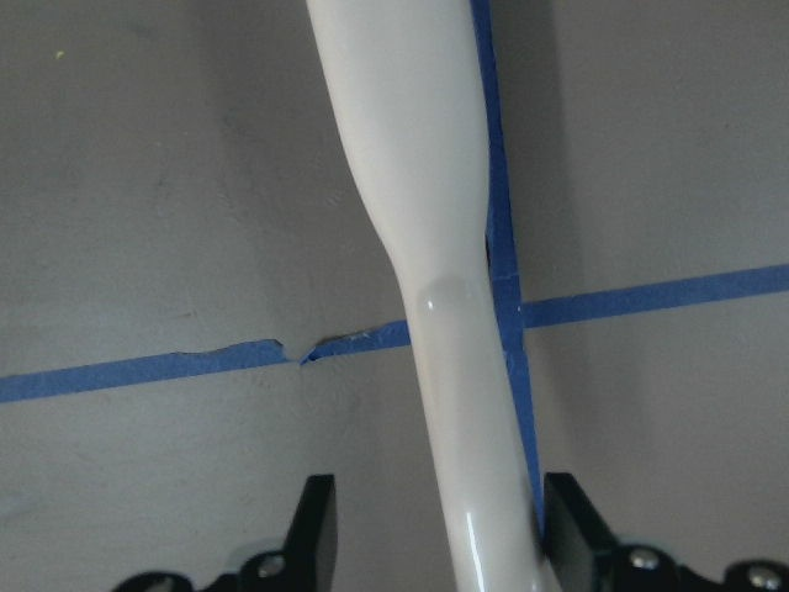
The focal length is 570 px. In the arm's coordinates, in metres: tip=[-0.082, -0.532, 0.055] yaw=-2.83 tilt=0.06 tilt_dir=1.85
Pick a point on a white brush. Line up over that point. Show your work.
White brush: at (401, 62)
Where the gripper would land: (439, 504)
Gap right in the image ≈ -0.007 m
Gap up in the image ≈ 0.116 m
Image right, in the arm's axes = (cos(yaw), sin(yaw)) = (cos(-2.83), sin(-2.83)) = (-0.952, -0.307)
Image up, in the arm's axes = (-sin(yaw), cos(yaw)) = (0.307, -0.952)
Move = gap right × image right + gap up × image up = -0.007 × (-0.952, -0.307) + 0.116 × (0.307, -0.952) = (0.042, -0.108) m
New position = tip + move = (-0.082, -0.532) + (0.042, -0.108) = (-0.040, -0.640) m
Distance to move = √(0.042² + (-0.108)²) = 0.116 m
Lined up already (within 0.02 m)? 0.116 ≥ 0.02, so no
